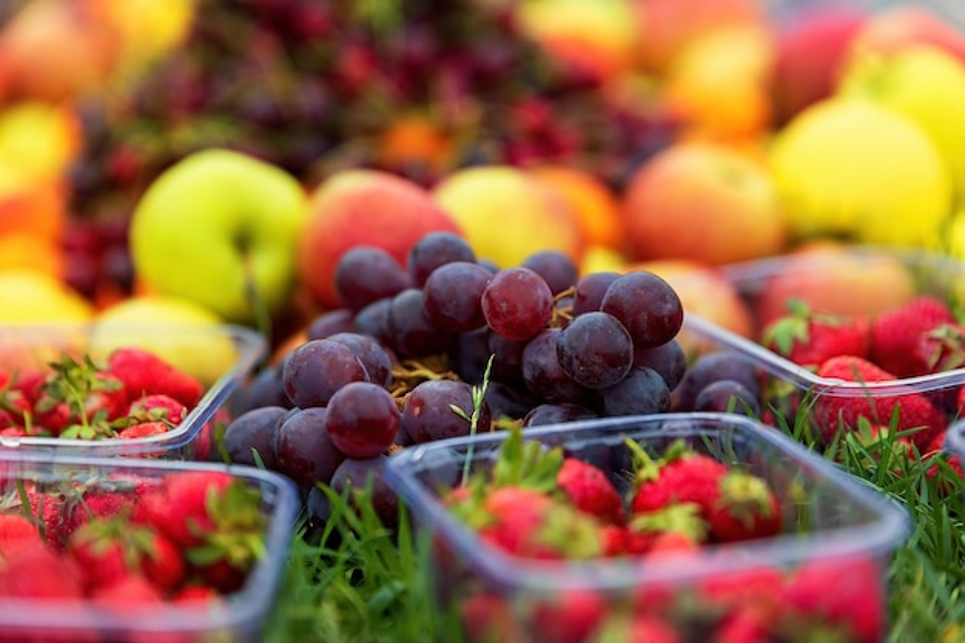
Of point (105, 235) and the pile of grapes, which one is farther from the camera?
Point (105, 235) lies farther out.
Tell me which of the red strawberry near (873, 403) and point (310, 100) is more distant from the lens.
Point (310, 100) lies farther out.
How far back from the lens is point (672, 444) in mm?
453 mm from the camera.
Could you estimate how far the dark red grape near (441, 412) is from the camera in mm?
That's 479 mm.
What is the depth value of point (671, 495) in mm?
About 433 mm.
